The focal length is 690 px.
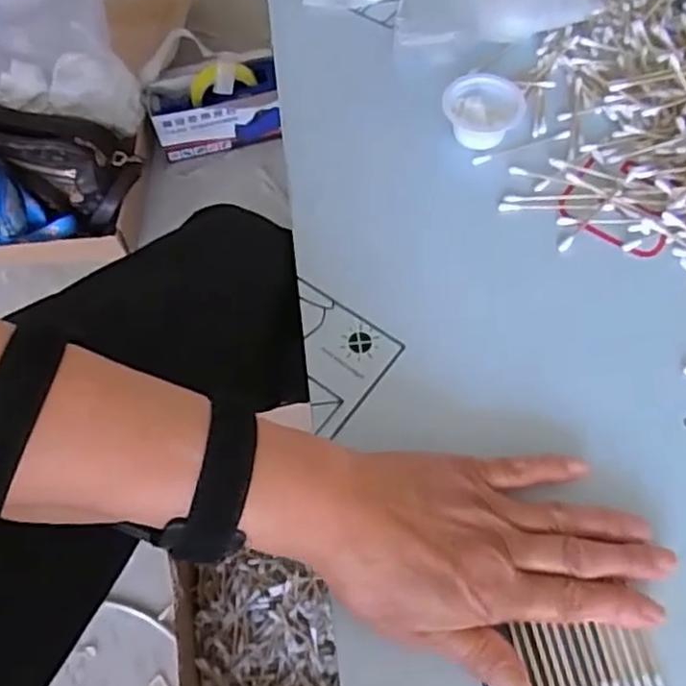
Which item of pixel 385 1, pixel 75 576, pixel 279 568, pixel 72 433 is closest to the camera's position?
pixel 72 433

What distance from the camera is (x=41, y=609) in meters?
0.392

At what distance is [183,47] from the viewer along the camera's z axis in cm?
114.6

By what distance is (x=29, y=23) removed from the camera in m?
0.832

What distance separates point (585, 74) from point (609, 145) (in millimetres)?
67

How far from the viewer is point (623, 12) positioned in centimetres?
51.2

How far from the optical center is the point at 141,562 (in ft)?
2.606

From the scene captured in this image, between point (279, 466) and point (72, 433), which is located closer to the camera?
point (72, 433)

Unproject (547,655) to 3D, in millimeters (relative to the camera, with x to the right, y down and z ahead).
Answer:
(95, 144, 337)

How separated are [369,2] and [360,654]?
0.470 metres

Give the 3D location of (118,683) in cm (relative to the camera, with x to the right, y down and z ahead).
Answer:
(-23.6, 35.5, 76.3)

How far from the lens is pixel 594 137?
18.42 inches

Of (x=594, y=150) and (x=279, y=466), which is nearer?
(x=279, y=466)

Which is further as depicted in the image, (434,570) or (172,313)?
(172,313)

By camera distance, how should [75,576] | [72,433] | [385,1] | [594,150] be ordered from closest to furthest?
1. [72,433]
2. [75,576]
3. [594,150]
4. [385,1]

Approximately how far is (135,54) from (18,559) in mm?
1108

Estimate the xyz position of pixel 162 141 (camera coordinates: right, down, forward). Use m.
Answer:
(-0.275, -0.308, 1.033)

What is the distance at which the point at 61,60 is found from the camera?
91.5 cm

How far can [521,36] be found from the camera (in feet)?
1.654

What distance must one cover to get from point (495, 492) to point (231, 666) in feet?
1.426

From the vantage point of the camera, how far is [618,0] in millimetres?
515

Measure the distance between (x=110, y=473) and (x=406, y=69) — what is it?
1.226ft

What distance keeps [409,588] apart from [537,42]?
402mm
